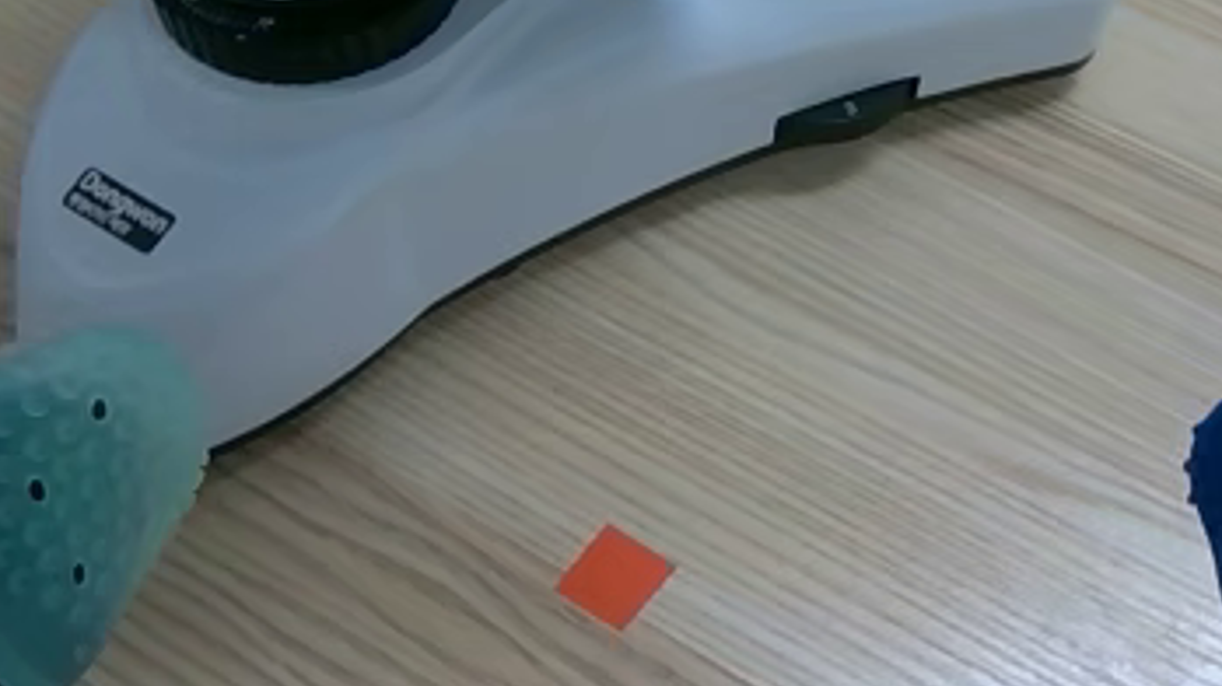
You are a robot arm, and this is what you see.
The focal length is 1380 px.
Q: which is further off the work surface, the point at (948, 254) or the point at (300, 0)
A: The point at (300, 0)
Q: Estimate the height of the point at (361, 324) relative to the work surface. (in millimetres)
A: 27 mm
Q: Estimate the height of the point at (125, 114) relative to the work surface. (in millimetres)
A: 61 mm
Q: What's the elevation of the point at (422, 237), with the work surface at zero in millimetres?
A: 40 mm
